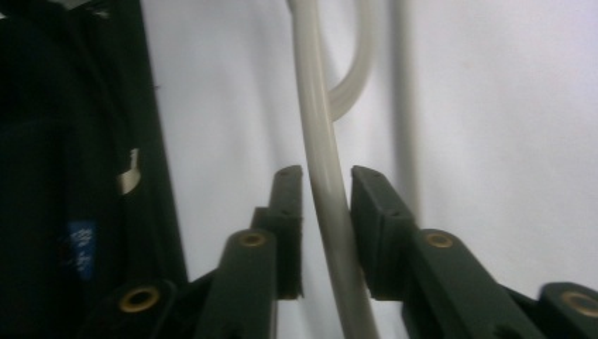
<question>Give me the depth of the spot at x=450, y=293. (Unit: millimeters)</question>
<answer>55 mm</answer>
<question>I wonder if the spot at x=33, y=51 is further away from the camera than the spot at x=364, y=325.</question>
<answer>yes</answer>
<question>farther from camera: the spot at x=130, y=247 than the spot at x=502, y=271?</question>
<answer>yes</answer>
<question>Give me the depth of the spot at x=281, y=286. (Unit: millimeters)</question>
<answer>78 mm</answer>
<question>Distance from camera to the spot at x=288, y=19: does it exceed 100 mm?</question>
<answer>yes</answer>
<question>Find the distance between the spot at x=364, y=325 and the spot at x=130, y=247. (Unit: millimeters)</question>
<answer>237 mm</answer>
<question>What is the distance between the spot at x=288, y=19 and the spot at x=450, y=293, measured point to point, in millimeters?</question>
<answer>203 mm</answer>
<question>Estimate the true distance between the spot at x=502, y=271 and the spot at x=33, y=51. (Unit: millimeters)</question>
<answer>392 mm</answer>
